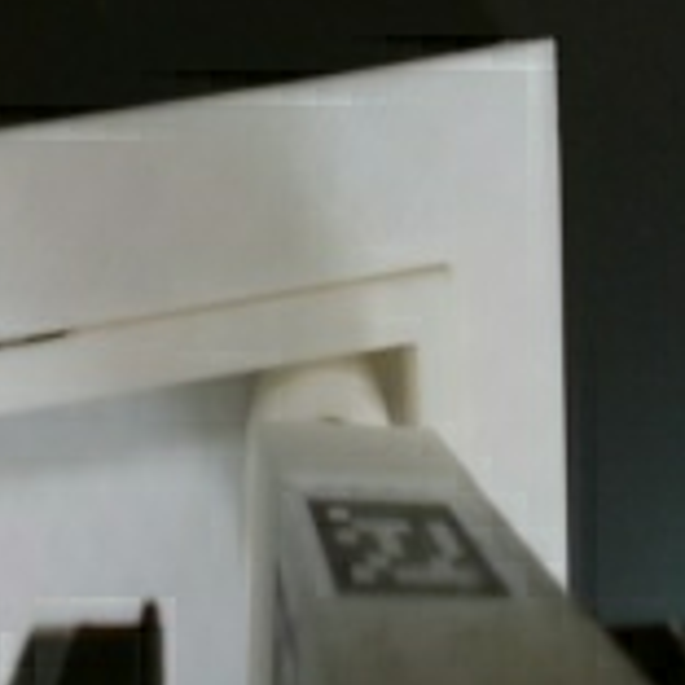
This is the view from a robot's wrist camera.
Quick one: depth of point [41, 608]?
157 mm.

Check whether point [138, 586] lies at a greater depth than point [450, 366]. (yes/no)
Yes.

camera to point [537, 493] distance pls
135 mm.

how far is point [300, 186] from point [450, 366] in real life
34 mm.

